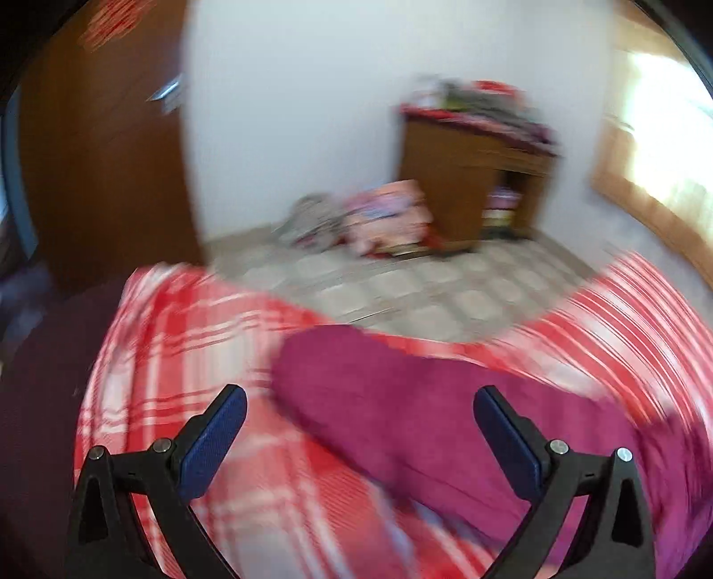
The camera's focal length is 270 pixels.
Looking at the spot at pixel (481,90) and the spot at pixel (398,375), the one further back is the spot at pixel (481,90).
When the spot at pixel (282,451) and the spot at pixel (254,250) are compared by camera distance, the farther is the spot at pixel (254,250).
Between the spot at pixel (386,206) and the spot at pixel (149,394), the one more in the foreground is the spot at pixel (149,394).
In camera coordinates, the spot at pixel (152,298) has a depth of 26.0 cm.
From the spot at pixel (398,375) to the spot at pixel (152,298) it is 29.0 cm.
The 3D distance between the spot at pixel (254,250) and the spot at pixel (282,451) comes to 146.6 cm.
